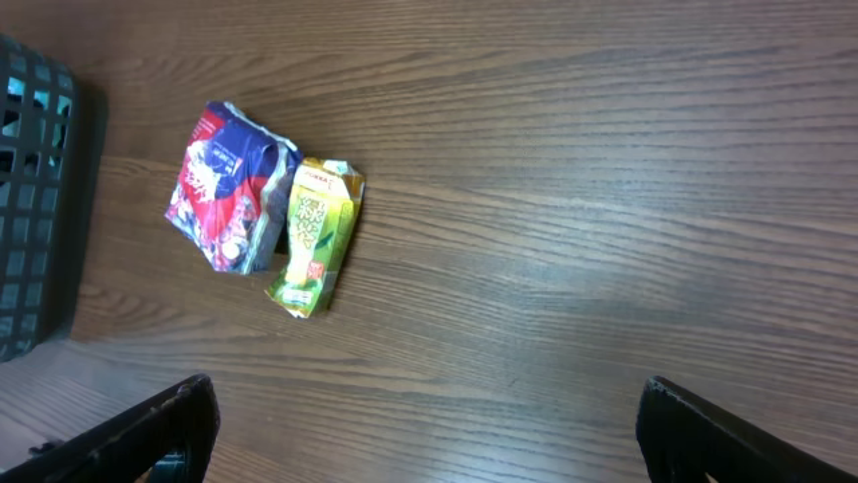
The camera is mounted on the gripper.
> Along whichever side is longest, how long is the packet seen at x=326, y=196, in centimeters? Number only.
13.8
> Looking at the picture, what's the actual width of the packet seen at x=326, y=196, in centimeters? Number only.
5.2
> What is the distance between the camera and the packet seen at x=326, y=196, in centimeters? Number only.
37.7
